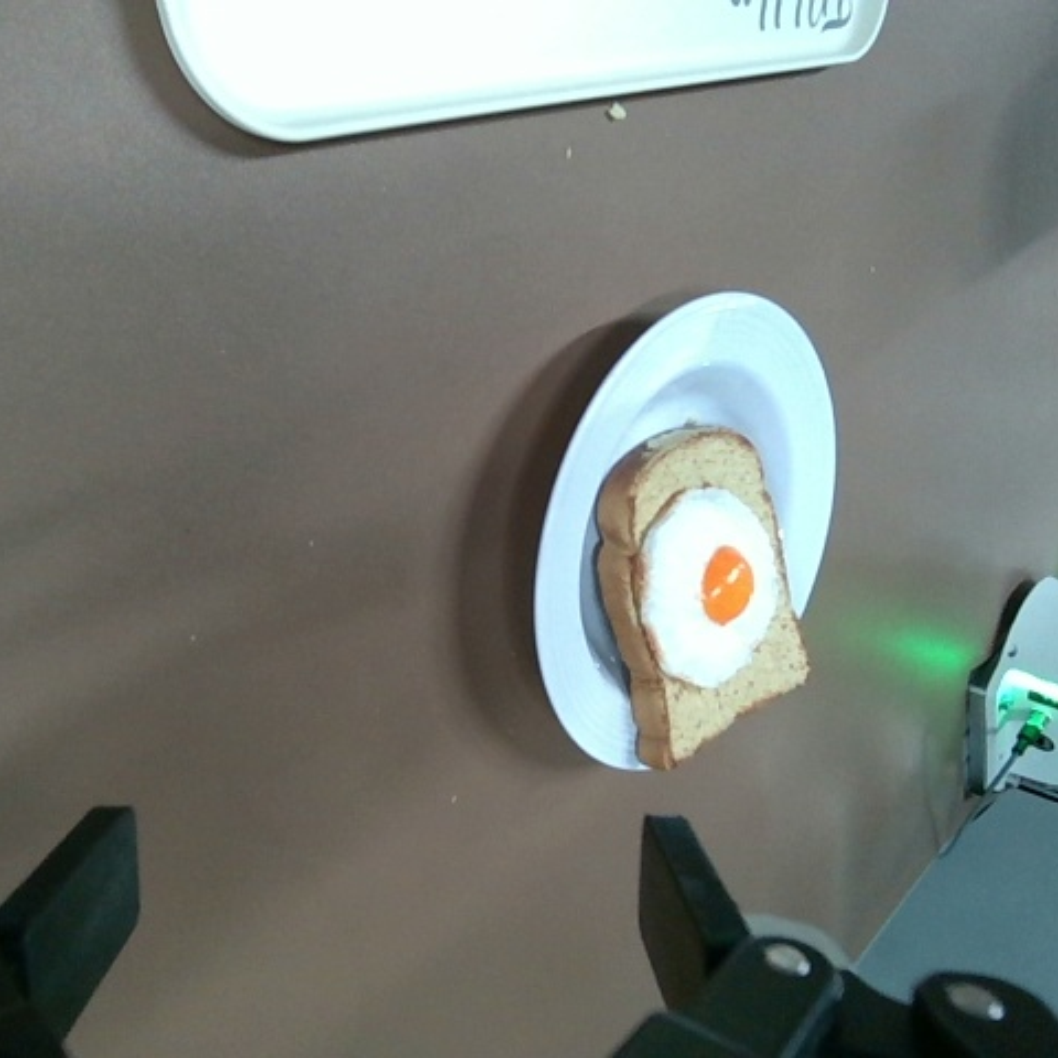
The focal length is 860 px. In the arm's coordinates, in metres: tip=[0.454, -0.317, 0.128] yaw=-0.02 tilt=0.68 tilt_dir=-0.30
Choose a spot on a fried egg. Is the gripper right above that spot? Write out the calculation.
Fried egg: pixel (708, 600)
Where the gripper would land: (145, 654)
Gap right in the picture ≈ 0.231 m
Gap up in the picture ≈ -0.023 m, after correcting for the viewing angle (in raw pixels, the point is above the landing spot)
Picture right, in the arm's axes = (cos(yaw), sin(yaw)) = (cos(-0.02), sin(-0.02)) = (1.000, -0.020)
Picture up, in the arm's axes = (-sin(yaw), cos(yaw)) = (0.020, 1.000)
Move = gap right × picture right + gap up × picture up = 0.231 × (1.000, -0.020) + (-0.023) × (0.020, 1.000) = (0.231, -0.028) m
Target = tip + move = (0.454, -0.317) + (0.231, -0.028) = (0.685, -0.345) m
Length of the move = √(0.231² + (-0.028)²) = 0.233 m
Lined up (within 0.02 m)? 0.233 ≥ 0.02, so no
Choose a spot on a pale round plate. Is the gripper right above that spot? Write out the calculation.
Pale round plate: pixel (728, 362)
Where the gripper would land: (145, 654)
Gap right in the picture ≈ 0.256 m
Gap up in the picture ≈ 0.077 m
Picture right, in the arm's axes = (cos(yaw), sin(yaw)) = (cos(-0.02), sin(-0.02)) = (1.000, -0.020)
Picture up, in the arm's axes = (-sin(yaw), cos(yaw)) = (0.020, 1.000)
Move = gap right × picture right + gap up × picture up = 0.256 × (1.000, -0.020) + 0.077 × (0.020, 1.000) = (0.258, 0.072) m
Target = tip + move = (0.454, -0.317) + (0.258, 0.072) = (0.712, -0.245) m
Length of the move = √(0.258² + 0.072²) = 0.268 m
Lined up (within 0.02 m)? 0.268 ≥ 0.02, so no
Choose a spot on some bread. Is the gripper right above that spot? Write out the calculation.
Bread: pixel (653, 483)
Where the gripper would land: (145, 654)
Gap right in the picture ≈ 0.215 m
Gap up in the picture ≈ 0.027 m
Picture right, in the arm's axes = (cos(yaw), sin(yaw)) = (cos(-0.02), sin(-0.02)) = (1.000, -0.020)
Picture up, in the arm's axes = (-sin(yaw), cos(yaw)) = (0.020, 1.000)
Move = gap right × picture right + gap up × picture up = 0.215 × (1.000, -0.020) + 0.027 × (0.020, 1.000) = (0.216, 0.023) m
Target = tip + move = (0.454, -0.317) + (0.216, 0.023) = (0.670, -0.294) m
Length of the move = √(0.216² + 0.023²) = 0.217 m
Lined up (within 0.02 m)? 0.217 ≥ 0.02, so no
